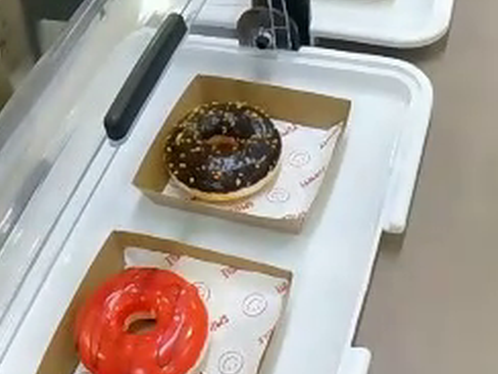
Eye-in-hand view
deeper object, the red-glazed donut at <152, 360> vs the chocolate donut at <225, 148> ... The chocolate donut
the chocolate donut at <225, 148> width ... 9.0 cm
